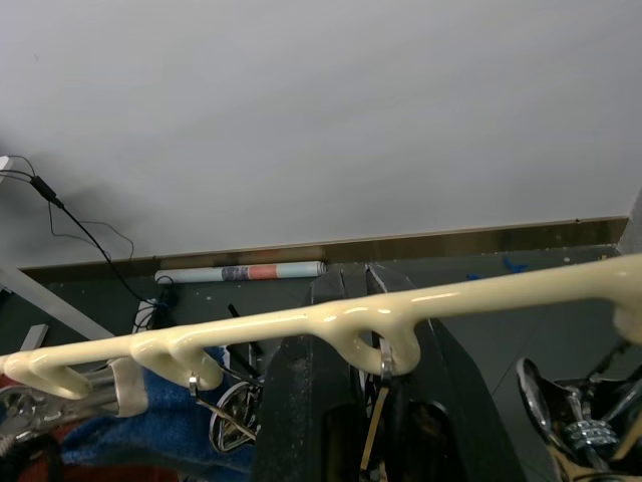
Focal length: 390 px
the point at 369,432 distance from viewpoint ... 65mm
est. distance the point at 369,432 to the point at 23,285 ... 1077mm
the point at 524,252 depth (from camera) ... 1044mm
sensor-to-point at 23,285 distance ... 894mm
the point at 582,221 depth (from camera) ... 961mm
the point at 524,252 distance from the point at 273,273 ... 693mm
